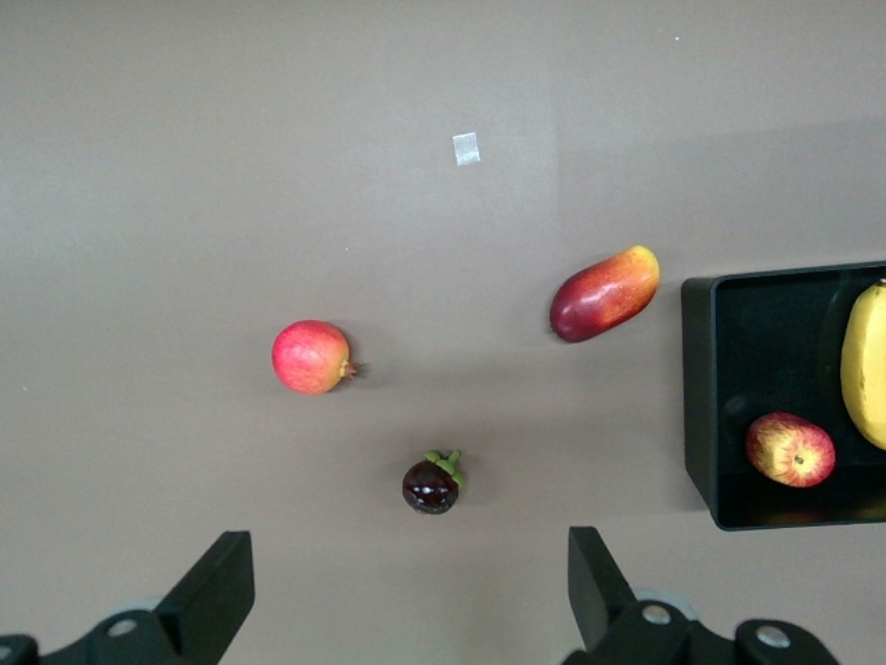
Q1. Consider the banana. Is the red fruit at (312, 352) to its right or its left in the image?
Options: right | left
A1. left

Q2. In terms of the image's left and right, which way does the apple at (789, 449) go to reach the red fruit at (312, 352)?
Options: left | right
A2. left

Q3. The red fruit at (312, 352) wider than 0.04 metres?
Options: No | Yes
A3. Yes

